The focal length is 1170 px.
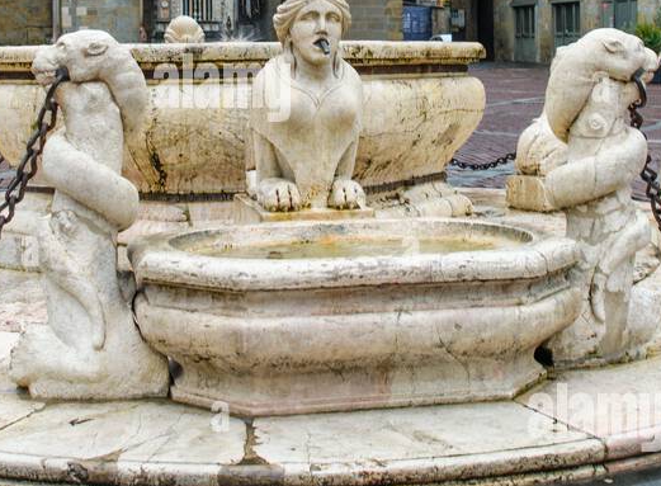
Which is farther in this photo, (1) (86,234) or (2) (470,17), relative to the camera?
(2) (470,17)

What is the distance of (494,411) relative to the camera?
3.51 m

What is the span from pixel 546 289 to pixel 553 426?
452 mm

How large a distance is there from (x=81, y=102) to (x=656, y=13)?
27852 mm

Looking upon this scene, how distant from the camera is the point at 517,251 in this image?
3.50m

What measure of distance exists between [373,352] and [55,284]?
3.38ft

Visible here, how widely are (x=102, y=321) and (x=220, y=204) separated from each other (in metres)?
2.57

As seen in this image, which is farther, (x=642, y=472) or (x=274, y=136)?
(x=274, y=136)

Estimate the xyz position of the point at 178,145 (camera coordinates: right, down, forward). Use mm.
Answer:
(-778, -499, 5905)

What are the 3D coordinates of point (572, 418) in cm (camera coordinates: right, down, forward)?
(68, 49, 346)

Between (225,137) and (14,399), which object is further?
(225,137)

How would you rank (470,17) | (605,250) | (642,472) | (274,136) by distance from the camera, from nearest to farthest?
1. (642,472)
2. (605,250)
3. (274,136)
4. (470,17)

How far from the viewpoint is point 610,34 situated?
14.6ft

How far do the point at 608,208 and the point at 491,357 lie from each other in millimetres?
903

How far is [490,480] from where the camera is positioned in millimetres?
3111

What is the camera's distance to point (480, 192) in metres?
8.52

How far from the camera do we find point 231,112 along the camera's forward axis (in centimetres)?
587

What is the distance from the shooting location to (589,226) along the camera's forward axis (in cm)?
421

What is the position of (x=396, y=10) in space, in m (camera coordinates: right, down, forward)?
(1.62, -5.75, 28.78)

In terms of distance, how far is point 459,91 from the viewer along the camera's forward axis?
261 inches

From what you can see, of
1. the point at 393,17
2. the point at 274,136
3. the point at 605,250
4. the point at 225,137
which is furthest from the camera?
the point at 393,17

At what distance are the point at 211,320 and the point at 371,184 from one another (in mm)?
3149

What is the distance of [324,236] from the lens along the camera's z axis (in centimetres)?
429
